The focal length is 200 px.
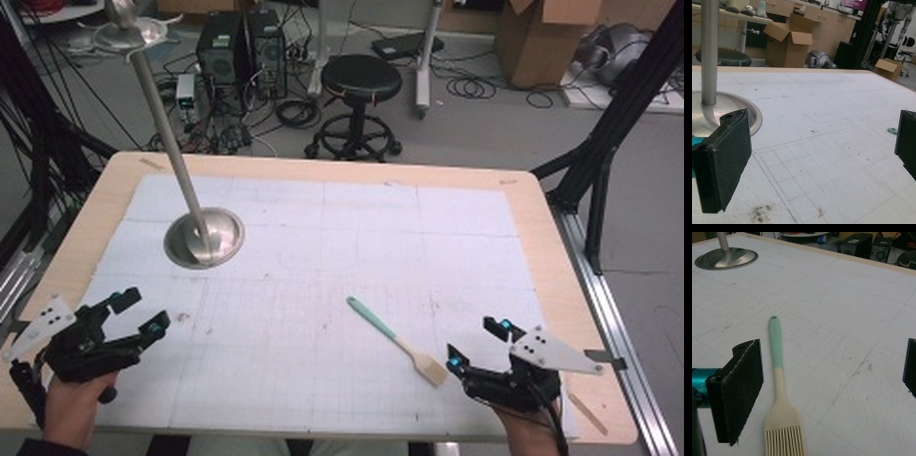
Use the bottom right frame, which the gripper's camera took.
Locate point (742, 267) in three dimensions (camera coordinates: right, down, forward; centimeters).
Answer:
(-13.8, -17.4, 46.3)

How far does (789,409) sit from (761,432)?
0.031 meters

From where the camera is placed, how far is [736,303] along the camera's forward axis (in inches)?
13.36

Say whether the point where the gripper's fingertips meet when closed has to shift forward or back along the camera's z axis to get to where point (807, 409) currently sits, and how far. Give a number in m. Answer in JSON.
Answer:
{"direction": "forward", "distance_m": 0.079}

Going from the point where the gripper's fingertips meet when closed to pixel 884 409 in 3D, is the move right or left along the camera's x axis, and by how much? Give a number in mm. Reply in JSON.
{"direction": "right", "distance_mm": 62}

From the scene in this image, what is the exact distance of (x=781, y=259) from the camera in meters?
0.494

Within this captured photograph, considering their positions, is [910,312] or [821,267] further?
[821,267]

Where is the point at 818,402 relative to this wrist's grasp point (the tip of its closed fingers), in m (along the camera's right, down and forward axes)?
(0.001, 0.050, 0.083)

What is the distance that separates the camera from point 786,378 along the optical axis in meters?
0.219

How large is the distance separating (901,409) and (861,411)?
0.038m

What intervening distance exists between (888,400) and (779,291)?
0.863 ft

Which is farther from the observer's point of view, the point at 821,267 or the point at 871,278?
the point at 821,267

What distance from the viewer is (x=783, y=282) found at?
0.397 m

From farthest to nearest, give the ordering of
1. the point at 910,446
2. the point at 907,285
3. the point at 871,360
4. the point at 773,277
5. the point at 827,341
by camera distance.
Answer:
the point at 773,277
the point at 907,285
the point at 827,341
the point at 871,360
the point at 910,446

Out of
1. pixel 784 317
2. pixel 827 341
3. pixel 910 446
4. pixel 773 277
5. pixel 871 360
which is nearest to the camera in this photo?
pixel 910 446

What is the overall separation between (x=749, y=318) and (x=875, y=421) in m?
0.221

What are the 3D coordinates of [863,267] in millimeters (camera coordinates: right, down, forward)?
(134, -174, 451)

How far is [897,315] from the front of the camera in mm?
302

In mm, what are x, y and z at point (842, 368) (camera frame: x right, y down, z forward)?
(44, 28, 226)

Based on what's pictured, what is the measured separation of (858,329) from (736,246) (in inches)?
19.01

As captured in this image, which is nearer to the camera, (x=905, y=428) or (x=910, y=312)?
(x=905, y=428)

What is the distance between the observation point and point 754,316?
0.309m

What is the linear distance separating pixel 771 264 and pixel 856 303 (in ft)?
0.807

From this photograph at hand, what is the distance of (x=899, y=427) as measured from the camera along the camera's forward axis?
0.174 meters

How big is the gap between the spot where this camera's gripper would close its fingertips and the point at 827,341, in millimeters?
151

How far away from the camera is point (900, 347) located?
250 mm

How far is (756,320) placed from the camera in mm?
302
